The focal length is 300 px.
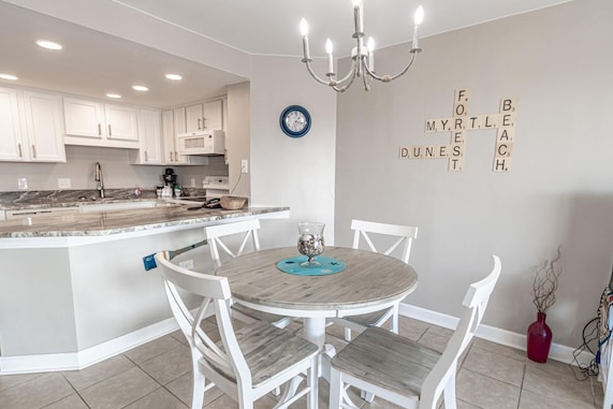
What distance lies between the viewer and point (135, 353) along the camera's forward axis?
7.01 ft

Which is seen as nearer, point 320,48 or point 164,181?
point 320,48

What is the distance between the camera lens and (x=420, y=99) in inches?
101

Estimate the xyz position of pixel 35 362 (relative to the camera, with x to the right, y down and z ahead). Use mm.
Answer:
(-1731, 1013, 1910)

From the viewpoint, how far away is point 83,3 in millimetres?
1926

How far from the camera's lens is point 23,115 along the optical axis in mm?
3446

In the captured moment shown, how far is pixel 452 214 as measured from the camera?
2.49 m

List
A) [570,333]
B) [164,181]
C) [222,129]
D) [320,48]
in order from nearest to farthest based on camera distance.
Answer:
[570,333] → [320,48] → [222,129] → [164,181]

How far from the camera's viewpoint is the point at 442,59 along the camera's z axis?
8.04 feet

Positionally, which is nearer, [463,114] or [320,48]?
[463,114]

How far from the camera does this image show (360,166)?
9.71 feet

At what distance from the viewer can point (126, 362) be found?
6.68 feet

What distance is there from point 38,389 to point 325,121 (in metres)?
2.94

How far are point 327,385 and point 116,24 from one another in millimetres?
2745

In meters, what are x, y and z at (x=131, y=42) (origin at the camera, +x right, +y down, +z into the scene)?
(-1.23, -1.14, 2.17)

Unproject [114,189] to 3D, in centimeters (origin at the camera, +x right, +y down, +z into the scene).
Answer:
(-286, -22, 452)

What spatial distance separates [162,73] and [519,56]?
2939 millimetres

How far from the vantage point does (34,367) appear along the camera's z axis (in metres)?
1.90

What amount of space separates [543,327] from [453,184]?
118cm

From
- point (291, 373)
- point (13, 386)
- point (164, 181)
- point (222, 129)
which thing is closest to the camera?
point (291, 373)

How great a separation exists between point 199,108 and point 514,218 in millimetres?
3692

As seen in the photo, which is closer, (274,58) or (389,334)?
(389,334)

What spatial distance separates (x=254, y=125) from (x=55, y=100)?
260cm
